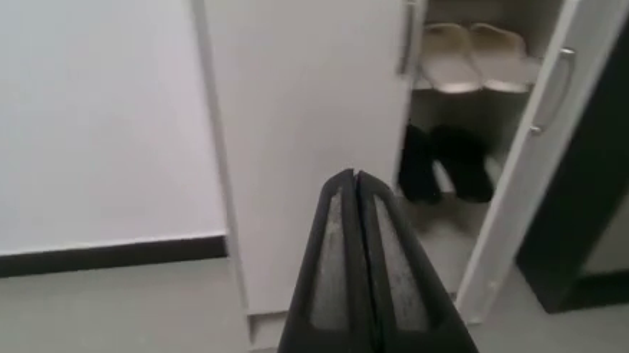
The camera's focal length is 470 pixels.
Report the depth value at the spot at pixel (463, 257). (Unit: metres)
1.090
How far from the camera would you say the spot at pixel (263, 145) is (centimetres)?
68.8
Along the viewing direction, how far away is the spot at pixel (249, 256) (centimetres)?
83.6
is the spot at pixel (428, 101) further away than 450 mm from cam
Yes
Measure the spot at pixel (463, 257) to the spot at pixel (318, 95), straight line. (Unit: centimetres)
63.4
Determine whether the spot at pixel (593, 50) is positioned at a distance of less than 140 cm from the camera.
Yes
